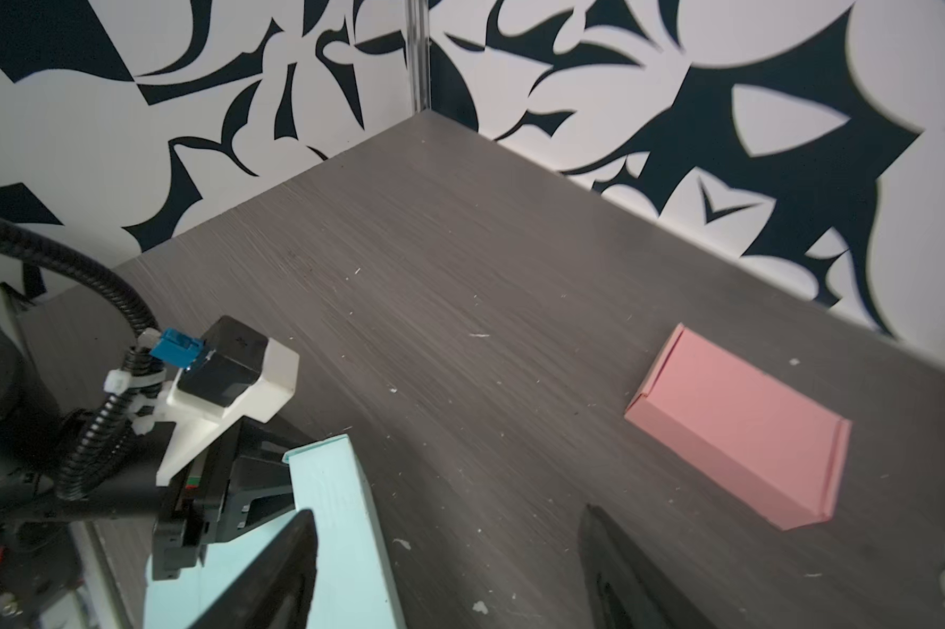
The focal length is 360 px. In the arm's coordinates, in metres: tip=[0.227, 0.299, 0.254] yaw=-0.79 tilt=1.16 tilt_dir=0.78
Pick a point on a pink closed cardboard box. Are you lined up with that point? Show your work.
Pink closed cardboard box: pixel (737, 431)
Spot straight below the gripper: (458, 603)
Offset right in the picture ≈ 0.248 m
Offset up in the picture ≈ 0.113 m
Picture right, in the arm's axes = (cos(yaw), sin(yaw)) = (cos(-0.79), sin(-0.79)) = (0.704, -0.710)
Picture up, in the arm's axes = (-sin(yaw), cos(yaw)) = (0.710, 0.704)
Move = offset right × picture right + offset up × picture up = 0.248 × (0.704, -0.710) + 0.113 × (0.710, 0.704) = (0.255, -0.097) m
Target = tip + move = (0.227, 0.299) + (0.255, -0.097) = (0.482, 0.202) m
Length of the move = √(0.255² + (-0.097)²) = 0.273 m
Lined up (within 0.02 m)? 0.273 ≥ 0.02, so no
